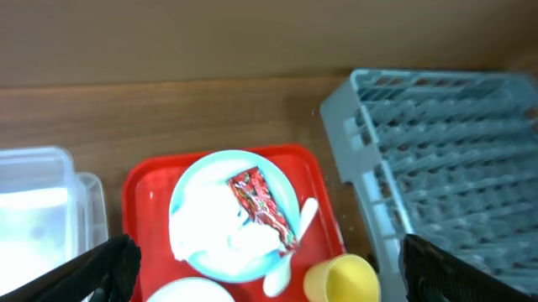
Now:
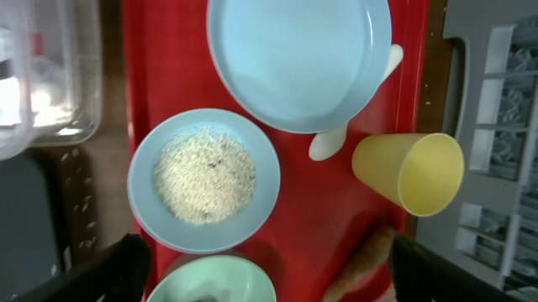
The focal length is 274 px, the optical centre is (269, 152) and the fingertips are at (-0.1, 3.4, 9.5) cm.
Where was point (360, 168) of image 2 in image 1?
[308, 294]
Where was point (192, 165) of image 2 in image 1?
out of view
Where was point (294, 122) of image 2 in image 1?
[246, 271]
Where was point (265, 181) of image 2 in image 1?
out of view
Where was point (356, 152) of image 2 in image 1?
[305, 280]
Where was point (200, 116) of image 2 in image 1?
[173, 288]
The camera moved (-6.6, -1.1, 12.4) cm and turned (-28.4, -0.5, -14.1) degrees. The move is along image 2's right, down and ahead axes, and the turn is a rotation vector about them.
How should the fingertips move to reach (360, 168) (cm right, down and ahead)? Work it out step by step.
Match in image 1: (308, 294)
Lens distortion: small
Corrected for the turn = (308, 294) rotated by (28.4, 0.5, 14.1) degrees = (290, 153)
Shift in x = 290 - 360 = -70 px
Pixels from centre = 290 - 269 = 21 px
Depth = (focal length * move right - pixels from centre * move ahead) / shift = (274 * (-6.6) - 21 * 12.4) / (-70) = (-1808.4 - 260.4) / (-70) = -2068.8 / (-70) = 29.6 cm
Right of the camera = (x - centre x) * depth / focal length = (360 - 269) * 29.6 / 274 = 9.8 cm
Down from the camera = (y - centre y) * depth / focal length = (168 - 152) * 29.6 / 274 = 1.7 cm
Offset = (right, down, depth) - fingertips = (9.8, 1.7, 29.6) - (-0.1, 3.4, 9.5) = (9.9, -1.7, 20.1) cm
Would closing now pinch that exact spot? no
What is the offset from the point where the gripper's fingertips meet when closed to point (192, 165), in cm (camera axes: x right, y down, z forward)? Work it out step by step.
Match in image 1: out of view, so can't triangulate
Estimated depth ~ 24.9 cm
Right of the camera = (x - centre x) * depth / focal length = (192 - 269) * 24.9 / 274 = -7.0 cm
Down from the camera = (y - centre y) * depth / focal length = (165 - 152) * 24.9 / 274 = 1.2 cm
Offset = (right, down, depth) - fingertips = (-7.0, 1.2, 24.9) - (-0.1, 3.4, 9.5) = (-6.9, -2.2, 15.4) cm
Would closing now pinch that exact spot? no
